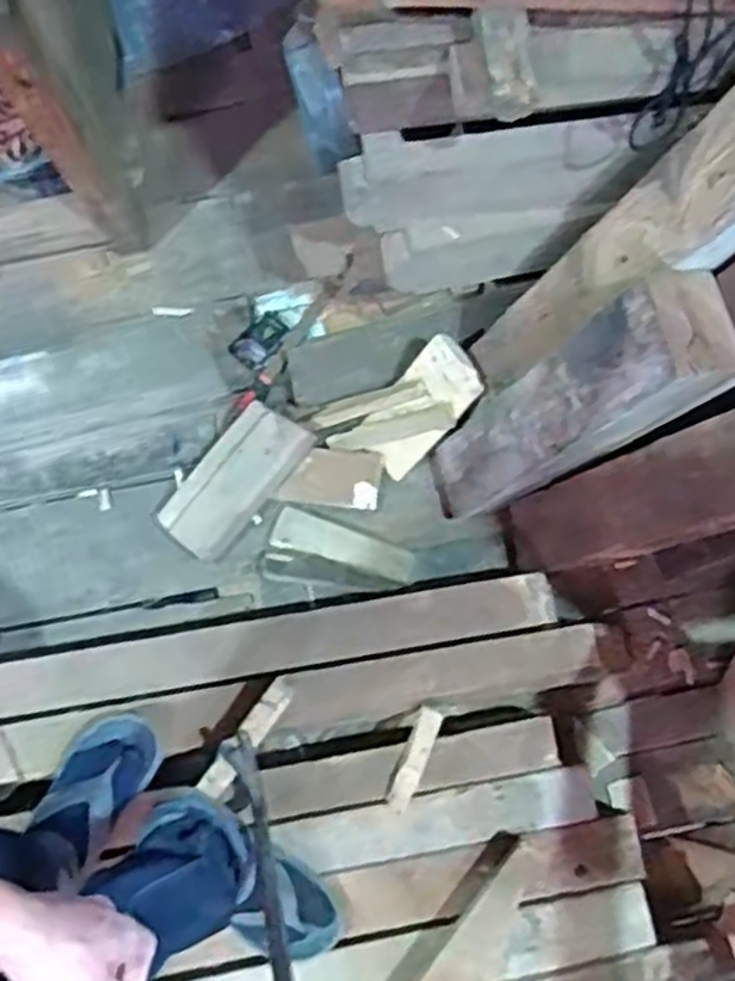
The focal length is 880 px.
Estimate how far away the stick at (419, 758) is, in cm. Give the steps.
Endpoints: (433, 708), (394, 810)
Actual size ≈ 14.2 cm
Size in the image = √((433 − 394)² + (810 − 708)²) = 109 px
Depth = focal length × actual size ÷ size in the image = 880 × 14.2 ÷ 109 = 114.6 cm
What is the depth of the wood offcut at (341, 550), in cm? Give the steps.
Endpoints: (272, 526), (415, 567)
Actual size ≈ 22.6 cm
Size in the image = √((415 − 272)² + (567 − 526)²) = 149 px
Depth = focal length × actual size ÷ size in the image = 880 × 22.6 ÷ 149 = 133.5 cm
